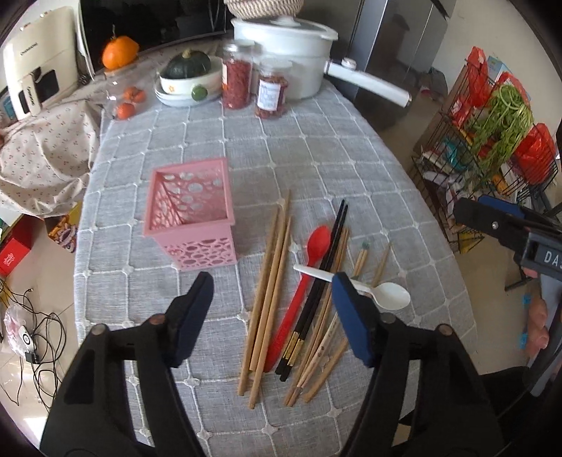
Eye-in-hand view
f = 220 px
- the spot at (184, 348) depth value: 0.07 m
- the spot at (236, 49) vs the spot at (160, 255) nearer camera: The spot at (160, 255)
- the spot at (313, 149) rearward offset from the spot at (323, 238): 0.10 m
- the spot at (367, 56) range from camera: 0.41 m
